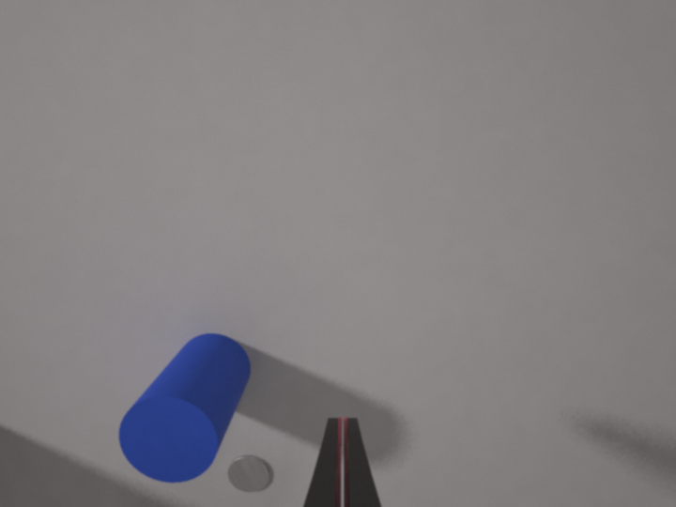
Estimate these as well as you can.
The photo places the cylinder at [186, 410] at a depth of 167 millimetres.
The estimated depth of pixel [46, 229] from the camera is 214 millimetres.
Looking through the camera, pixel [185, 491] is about 250 millimetres away.
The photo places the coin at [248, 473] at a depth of 244 millimetres.
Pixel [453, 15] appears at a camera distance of 188 millimetres.
